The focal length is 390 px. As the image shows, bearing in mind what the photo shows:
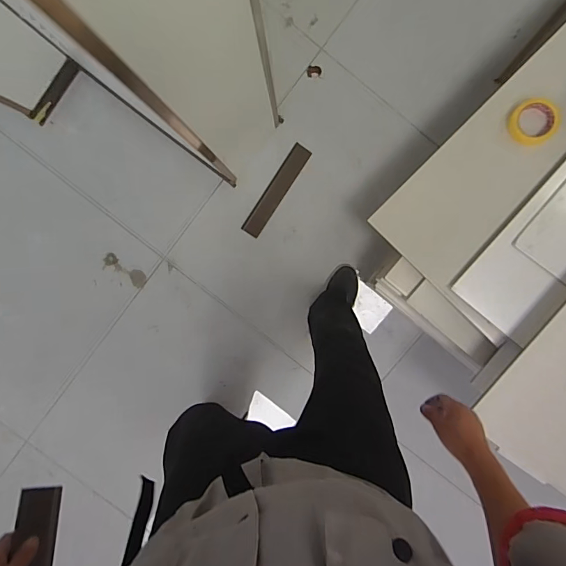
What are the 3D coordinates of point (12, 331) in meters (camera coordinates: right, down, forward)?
(-0.944, 0.169, 1.365)

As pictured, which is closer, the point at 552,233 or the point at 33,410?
the point at 552,233

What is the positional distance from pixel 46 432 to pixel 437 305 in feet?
4.58

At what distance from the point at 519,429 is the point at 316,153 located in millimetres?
940

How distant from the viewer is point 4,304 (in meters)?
1.34

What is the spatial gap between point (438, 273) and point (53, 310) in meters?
1.25

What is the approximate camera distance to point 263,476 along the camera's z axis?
529mm

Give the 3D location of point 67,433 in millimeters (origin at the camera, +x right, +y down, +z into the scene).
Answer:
(-770, 539, 1398)

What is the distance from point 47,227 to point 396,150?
3.795ft

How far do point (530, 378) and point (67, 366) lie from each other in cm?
139.9

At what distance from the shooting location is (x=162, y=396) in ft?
4.38

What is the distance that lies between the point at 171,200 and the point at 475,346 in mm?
975

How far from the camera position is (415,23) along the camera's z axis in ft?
4.03

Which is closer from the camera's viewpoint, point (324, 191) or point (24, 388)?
point (324, 191)

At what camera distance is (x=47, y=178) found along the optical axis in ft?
4.16

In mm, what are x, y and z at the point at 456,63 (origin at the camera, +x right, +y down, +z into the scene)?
(552, -701, 1248)

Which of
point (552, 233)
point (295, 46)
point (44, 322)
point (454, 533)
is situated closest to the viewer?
point (552, 233)

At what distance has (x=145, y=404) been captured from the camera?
1.34 m

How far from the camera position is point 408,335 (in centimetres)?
125.6

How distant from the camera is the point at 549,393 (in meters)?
0.94

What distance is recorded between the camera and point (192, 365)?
1.32 metres

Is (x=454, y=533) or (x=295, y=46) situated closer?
(x=454, y=533)

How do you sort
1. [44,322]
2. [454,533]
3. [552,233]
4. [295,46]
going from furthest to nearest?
[44,322] > [295,46] > [454,533] > [552,233]
